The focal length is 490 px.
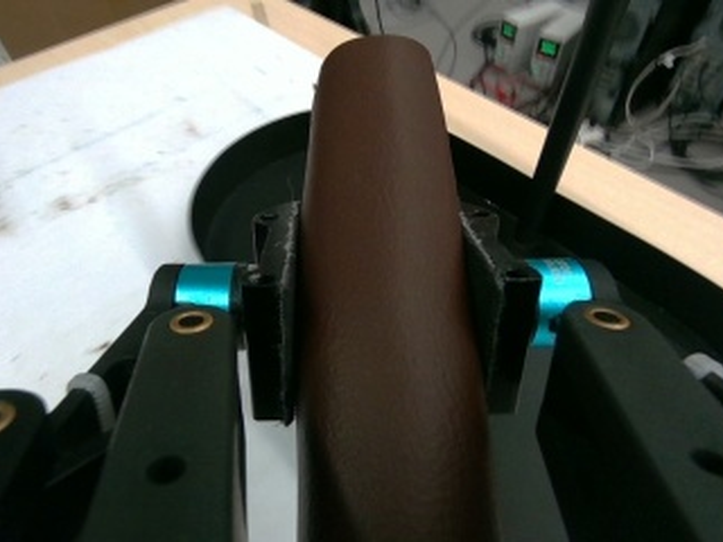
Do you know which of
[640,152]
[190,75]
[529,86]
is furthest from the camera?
[529,86]

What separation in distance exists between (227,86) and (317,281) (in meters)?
0.345

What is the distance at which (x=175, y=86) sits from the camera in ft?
1.305

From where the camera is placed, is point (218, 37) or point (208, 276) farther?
point (218, 37)

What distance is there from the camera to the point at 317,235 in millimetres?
106

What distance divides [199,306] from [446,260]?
0.049 meters

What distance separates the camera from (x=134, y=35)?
0.471 m

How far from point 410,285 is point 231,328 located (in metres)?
0.036

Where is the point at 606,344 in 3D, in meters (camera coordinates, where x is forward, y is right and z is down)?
(0.072, 0.035, 0.011)

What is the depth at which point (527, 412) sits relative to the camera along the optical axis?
20.5 cm

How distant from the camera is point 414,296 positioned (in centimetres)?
9.4

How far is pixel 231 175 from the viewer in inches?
11.29

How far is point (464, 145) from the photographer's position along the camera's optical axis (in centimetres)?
26.9

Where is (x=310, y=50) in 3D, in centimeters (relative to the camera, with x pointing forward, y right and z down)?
(43.8, -4.6, -19.8)

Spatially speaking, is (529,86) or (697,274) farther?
(529,86)

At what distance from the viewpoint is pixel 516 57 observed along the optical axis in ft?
4.933

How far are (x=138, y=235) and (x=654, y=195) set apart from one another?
0.313m

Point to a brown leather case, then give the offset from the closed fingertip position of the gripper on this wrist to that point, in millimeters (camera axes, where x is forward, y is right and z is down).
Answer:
(385, 296), offset (-19, 3, -4)
